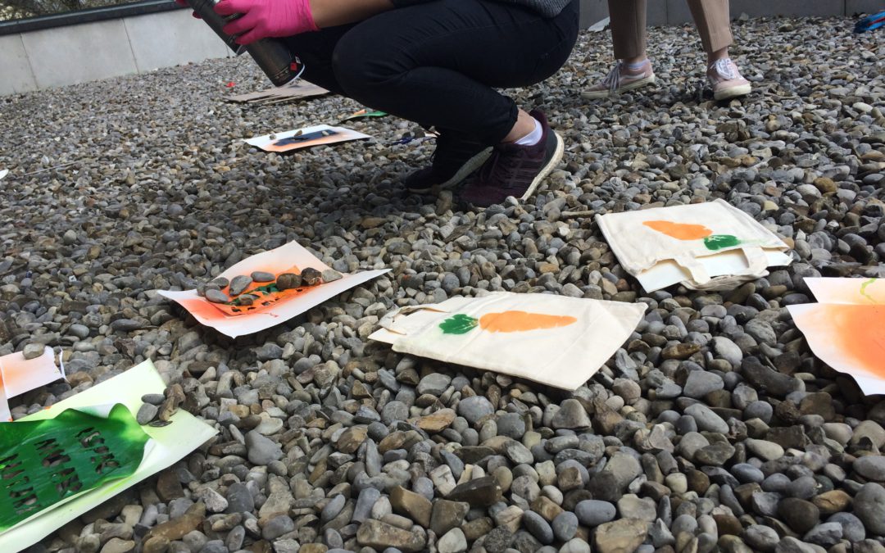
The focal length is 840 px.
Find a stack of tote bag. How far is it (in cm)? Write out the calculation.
Pixel: (693, 246)
Edge pixels: (606, 239), (790, 258)
Size in the image = √((790 − 606)² + (258 − 239)²) = 185 px
Physical size ≈ 33.5 cm
Depth = focal length × physical size ÷ size in the image = 840 × 33.5 ÷ 185 = 152.1 cm
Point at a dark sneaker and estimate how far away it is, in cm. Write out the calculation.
Pixel: (515, 168)
Edge pixels: (467, 201), (559, 136)
Size in the image = √((559 − 467)² + (201 − 136)²) = 113 px
Physical size ≈ 25.1 cm
Depth = focal length × physical size ÷ size in the image = 840 × 25.1 ÷ 113 = 186.6 cm
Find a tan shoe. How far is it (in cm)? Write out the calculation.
Pixel: (621, 80)
Edge pixels: (581, 96), (651, 70)
Size in the image = √((651 − 581)² + (96 − 70)²) = 75 px
Physical size ≈ 23.6 cm
Depth = focal length × physical size ÷ size in the image = 840 × 23.6 ÷ 75 = 264.3 cm
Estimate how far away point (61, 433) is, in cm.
126.3
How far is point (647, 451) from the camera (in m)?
1.14
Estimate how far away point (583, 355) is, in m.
1.28
